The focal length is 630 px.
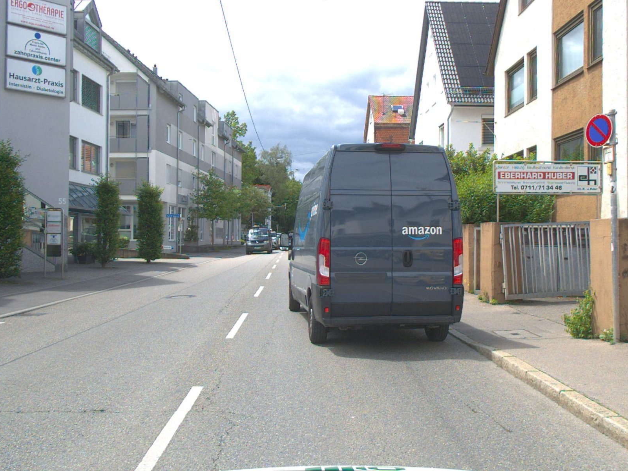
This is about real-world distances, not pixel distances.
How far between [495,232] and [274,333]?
598cm

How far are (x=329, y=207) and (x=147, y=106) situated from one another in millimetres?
39468

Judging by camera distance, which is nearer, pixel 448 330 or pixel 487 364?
pixel 487 364

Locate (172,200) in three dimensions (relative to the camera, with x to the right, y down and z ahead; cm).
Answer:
(-1083, -258, 4869)

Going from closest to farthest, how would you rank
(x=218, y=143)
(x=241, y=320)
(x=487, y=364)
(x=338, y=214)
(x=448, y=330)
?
1. (x=487, y=364)
2. (x=338, y=214)
3. (x=448, y=330)
4. (x=241, y=320)
5. (x=218, y=143)

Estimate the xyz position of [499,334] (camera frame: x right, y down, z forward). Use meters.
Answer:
(2.83, 1.45, 9.64)

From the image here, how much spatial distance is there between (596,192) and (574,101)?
8.85ft

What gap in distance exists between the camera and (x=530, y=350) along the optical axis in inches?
309

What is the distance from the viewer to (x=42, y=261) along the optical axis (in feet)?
73.8

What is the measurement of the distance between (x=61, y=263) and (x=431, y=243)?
18124 mm

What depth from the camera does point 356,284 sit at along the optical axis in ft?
27.0

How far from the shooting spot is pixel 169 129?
4834 centimetres

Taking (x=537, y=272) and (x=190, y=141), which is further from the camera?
(x=190, y=141)

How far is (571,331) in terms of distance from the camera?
9.38m

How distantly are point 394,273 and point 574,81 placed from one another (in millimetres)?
10971

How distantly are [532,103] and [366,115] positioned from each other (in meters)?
44.3

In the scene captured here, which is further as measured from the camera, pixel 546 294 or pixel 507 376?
pixel 546 294

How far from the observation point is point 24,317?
12.4 metres

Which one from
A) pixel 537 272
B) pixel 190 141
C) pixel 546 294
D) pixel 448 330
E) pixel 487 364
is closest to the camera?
pixel 487 364

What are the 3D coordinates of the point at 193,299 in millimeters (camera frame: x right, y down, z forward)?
(-2852, 1439, 15005)

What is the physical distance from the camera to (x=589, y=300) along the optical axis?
8.84m

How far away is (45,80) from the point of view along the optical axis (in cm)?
2233

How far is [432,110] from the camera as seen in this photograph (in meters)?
33.9
